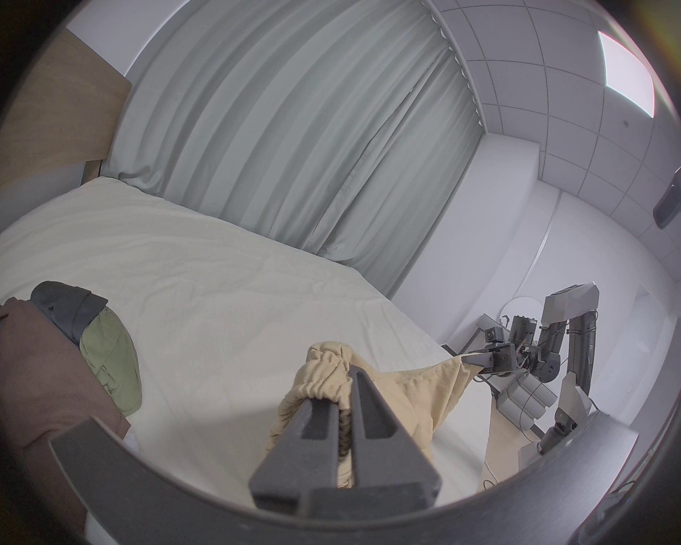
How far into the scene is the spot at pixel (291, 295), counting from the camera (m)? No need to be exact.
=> Roughly 0.64 metres.
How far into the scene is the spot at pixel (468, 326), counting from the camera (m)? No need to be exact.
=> Roughly 1.86 metres.
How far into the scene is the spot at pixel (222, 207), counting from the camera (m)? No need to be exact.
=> Roughly 0.93 metres.
